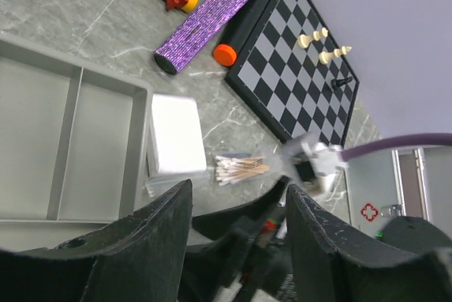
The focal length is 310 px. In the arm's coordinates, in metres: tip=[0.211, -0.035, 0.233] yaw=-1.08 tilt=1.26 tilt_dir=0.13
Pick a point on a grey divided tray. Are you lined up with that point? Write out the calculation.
Grey divided tray: pixel (74, 115)
Going straight down, the gripper lands at: (76, 202)
Error right in the image ≈ -0.015 m
Error up in the image ≈ 0.083 m
Image right, in the arm's axes = (cos(yaw), sin(yaw)) = (cos(-1.08), sin(-1.08)) = (0.471, -0.882)
Image up, in the arm's axes = (-sin(yaw), cos(yaw)) = (0.882, 0.471)
Move = error right × image right + error up × image up = -0.015 × (0.471, -0.882) + 0.083 × (0.882, 0.471) = (0.066, 0.052) m
New position = tip + move = (0.211, -0.035) + (0.066, 0.052) = (0.277, 0.017) m
Length of the move = √(0.066² + 0.052²) = 0.084 m
Lined up (within 0.02 m)? 0.084 ≥ 0.02, so no
